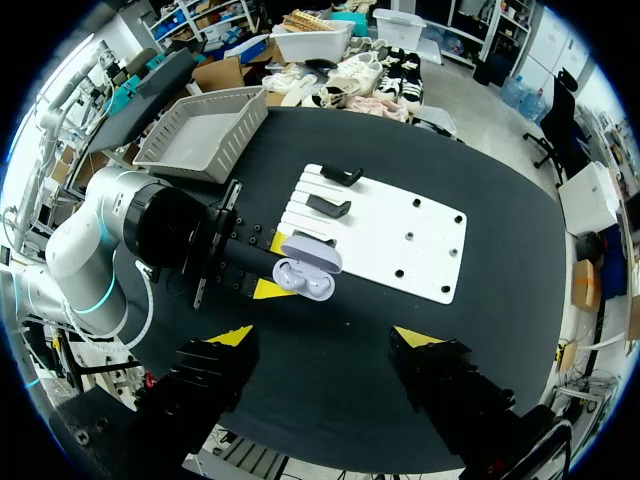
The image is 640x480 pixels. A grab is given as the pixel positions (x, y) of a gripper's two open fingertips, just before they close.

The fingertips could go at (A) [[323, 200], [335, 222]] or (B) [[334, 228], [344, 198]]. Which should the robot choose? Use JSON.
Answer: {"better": "B", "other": "finger_hits_object"}

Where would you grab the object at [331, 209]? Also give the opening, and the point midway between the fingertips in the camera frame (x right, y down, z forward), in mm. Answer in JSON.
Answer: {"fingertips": [[324, 222], [333, 199]], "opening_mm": 42, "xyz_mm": [7, -62, 321]}

